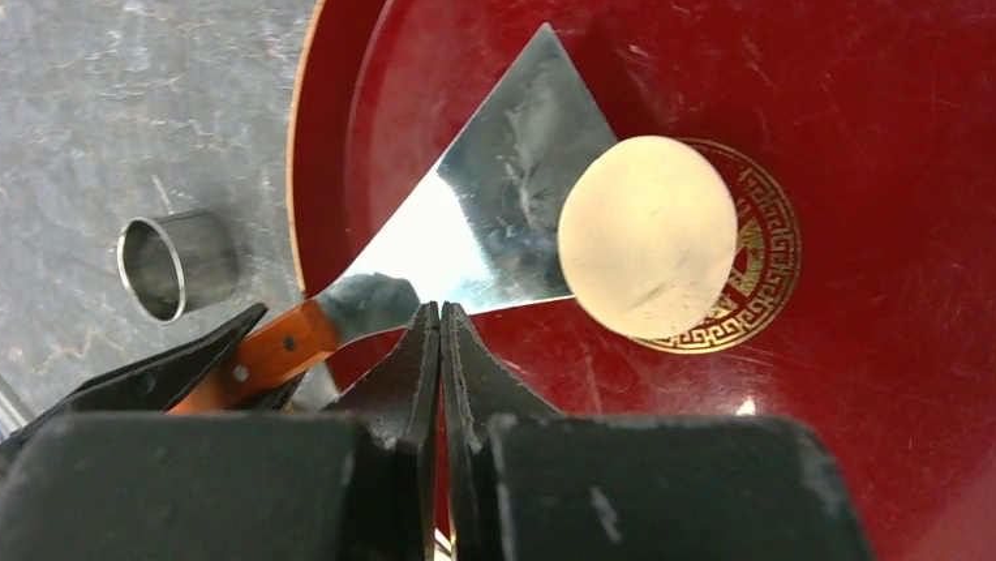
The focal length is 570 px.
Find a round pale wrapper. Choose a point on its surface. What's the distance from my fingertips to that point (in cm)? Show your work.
Where the fingertips would meet: at (442, 315), depth ≈ 14.9 cm
Round pale wrapper: at (647, 227), depth ≈ 15.5 cm
Forward = object depth - fingertip depth = 15.5 - 14.9 = 0.6 cm
Right of the fingertips ≈ 5.6 cm
Down from the fingertips ≈ -2.3 cm
Straight-line distance = sqrt(forward^2 + right^2 + down^2) = sqrt(0.6^2 + 5.6^2 + (-2.3)^2) = 6.1 cm
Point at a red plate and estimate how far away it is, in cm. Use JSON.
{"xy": [797, 48], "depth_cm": 15.2}
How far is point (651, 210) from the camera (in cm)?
15.4
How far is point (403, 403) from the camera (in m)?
0.082
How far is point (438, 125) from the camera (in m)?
0.218
